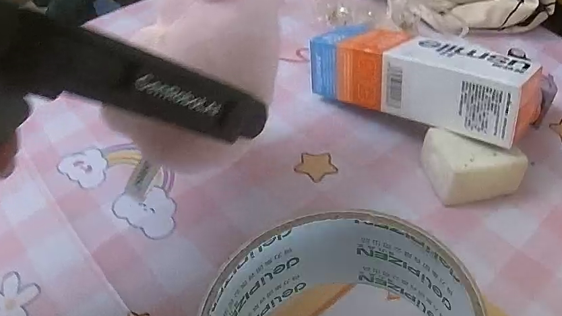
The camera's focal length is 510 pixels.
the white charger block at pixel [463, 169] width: 3.8 cm
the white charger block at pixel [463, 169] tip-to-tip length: 6.2 cm
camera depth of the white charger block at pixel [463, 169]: 27.6 cm
